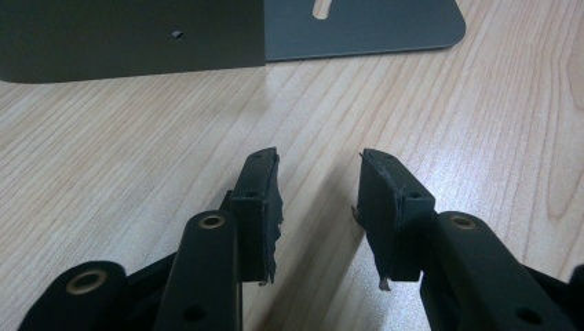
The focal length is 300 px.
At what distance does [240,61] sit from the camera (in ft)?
0.42

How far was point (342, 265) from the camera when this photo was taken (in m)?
0.10

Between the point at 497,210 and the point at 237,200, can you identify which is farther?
the point at 497,210

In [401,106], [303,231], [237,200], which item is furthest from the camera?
[401,106]

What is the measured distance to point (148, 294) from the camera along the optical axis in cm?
6.3

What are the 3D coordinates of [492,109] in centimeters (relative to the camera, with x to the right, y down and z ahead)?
(8.9, -2.5, 13.1)

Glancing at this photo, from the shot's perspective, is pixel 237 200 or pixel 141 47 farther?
pixel 141 47

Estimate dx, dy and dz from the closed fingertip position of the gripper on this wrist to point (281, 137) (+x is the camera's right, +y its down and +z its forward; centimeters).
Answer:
(-1.4, -1.9, 0.7)

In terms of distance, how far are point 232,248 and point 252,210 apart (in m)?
0.01

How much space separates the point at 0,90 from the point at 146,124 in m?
0.06

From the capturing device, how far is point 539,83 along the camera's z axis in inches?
5.45

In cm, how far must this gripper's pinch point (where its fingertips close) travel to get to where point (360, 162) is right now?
2.0

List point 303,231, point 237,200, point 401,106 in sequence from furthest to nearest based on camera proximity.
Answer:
point 401,106, point 303,231, point 237,200

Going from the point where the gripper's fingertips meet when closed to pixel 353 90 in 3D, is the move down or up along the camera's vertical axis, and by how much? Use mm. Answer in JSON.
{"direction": "up", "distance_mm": 40}

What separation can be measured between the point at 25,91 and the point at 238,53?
3.46 inches

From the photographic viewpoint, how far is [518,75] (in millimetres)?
140

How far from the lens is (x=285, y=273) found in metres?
0.10

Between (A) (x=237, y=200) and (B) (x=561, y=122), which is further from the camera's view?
(B) (x=561, y=122)

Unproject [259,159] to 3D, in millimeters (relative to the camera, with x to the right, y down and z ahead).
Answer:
(-10, -2, 91)

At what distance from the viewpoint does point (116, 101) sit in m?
0.12

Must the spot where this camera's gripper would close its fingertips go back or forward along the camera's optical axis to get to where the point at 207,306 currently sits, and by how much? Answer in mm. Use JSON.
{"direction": "back", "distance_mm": 66}

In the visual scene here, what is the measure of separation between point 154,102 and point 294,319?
0.10m

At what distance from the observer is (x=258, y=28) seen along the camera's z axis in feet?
0.37

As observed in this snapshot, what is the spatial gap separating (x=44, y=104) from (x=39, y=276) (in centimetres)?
6.7

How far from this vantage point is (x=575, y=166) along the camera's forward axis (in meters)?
0.12

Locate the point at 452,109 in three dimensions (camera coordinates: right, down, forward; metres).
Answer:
(0.070, -0.025, 0.130)

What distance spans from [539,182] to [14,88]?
216mm
